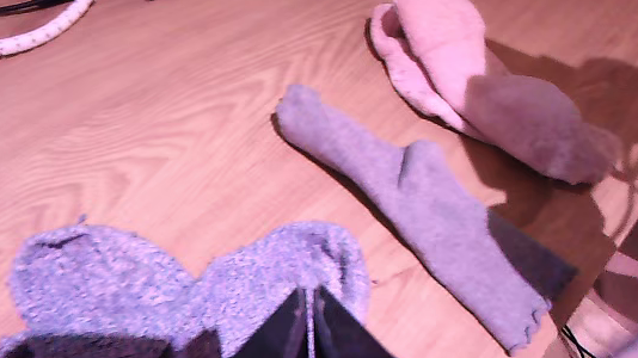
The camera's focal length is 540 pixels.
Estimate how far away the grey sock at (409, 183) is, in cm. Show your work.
Physical span ≈ 21.5 cm
Edge pixels: (311, 89), (543, 313)
Span in the image = sqrt((543 - 311)^2 + (313 - 89)^2) = 322 px
Depth = focal length * physical span / span in the image = 540 * 21.5 / 322 = 36.1 cm
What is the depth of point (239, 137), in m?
0.404
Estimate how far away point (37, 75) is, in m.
0.401
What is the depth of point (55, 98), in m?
0.393
